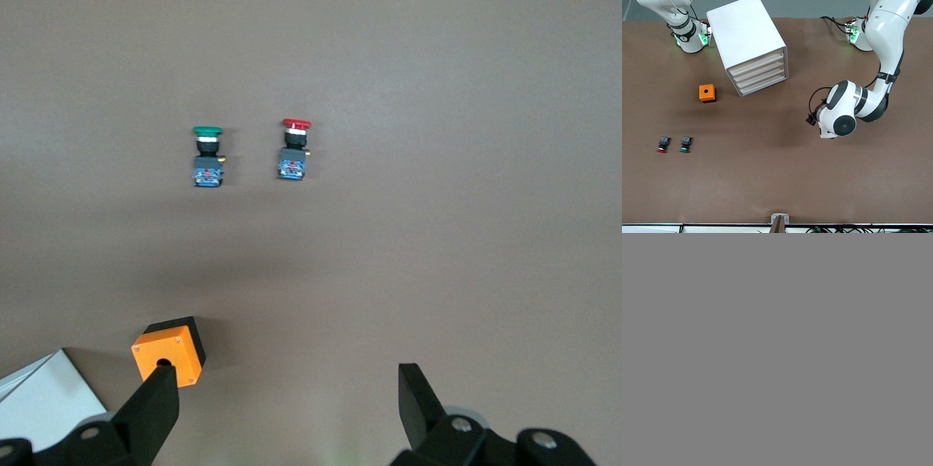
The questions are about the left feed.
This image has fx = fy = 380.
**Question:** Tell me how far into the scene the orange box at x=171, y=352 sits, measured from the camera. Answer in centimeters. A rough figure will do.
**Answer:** 52 cm

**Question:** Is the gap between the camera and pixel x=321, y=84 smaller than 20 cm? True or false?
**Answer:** False

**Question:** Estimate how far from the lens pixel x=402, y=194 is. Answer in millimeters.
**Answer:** 541 mm

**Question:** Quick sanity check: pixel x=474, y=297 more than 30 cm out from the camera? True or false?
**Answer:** True

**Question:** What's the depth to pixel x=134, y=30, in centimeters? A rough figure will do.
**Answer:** 48 cm

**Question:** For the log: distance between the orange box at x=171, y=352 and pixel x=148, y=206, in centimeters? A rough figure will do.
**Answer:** 21 cm

